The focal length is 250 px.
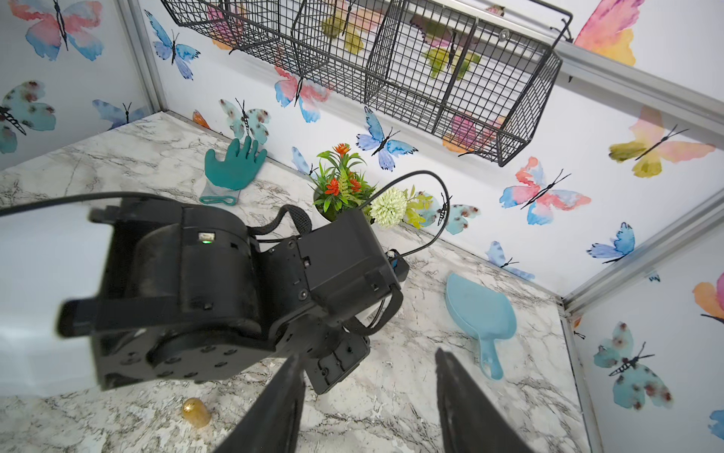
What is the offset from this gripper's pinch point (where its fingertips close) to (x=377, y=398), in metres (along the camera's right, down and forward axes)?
(0.020, 0.185, 0.273)

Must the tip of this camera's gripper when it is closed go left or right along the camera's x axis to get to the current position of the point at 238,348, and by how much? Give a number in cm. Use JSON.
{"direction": "left", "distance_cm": 6.1}

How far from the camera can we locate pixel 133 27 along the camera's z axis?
584 millimetres

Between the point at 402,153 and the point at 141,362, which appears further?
the point at 402,153

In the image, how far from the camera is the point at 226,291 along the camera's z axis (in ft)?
0.386

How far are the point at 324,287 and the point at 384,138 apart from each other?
463mm

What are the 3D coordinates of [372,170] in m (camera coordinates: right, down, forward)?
(0.022, -0.122, 0.617)

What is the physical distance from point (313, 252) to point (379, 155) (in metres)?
0.460

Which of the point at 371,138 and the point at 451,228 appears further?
the point at 451,228

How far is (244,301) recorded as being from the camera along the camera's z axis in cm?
12.2

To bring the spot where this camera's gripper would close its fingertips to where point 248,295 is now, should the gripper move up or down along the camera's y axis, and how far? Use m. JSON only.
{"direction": "up", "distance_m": 0.018}

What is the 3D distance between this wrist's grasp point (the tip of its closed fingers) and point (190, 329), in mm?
74

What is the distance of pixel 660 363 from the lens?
1.389ft

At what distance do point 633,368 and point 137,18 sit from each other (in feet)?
4.012

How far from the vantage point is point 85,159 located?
0.514 metres

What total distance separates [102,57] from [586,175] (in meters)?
1.042

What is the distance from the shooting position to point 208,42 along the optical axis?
0.574 meters

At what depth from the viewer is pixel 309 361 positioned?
25.2cm

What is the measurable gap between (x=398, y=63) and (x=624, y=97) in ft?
1.177

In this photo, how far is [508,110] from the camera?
425mm

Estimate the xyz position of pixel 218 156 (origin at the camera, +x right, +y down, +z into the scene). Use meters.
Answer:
(-0.355, -0.156, 0.620)

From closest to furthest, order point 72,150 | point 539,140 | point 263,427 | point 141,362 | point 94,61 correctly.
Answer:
point 263,427, point 141,362, point 539,140, point 72,150, point 94,61

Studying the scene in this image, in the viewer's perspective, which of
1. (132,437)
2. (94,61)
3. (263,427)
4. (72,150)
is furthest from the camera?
(94,61)

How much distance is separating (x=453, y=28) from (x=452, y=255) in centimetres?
41.5

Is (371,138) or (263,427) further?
(371,138)

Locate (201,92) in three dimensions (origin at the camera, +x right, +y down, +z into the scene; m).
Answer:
(-0.420, -0.320, 0.656)

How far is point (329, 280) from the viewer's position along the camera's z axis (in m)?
0.157
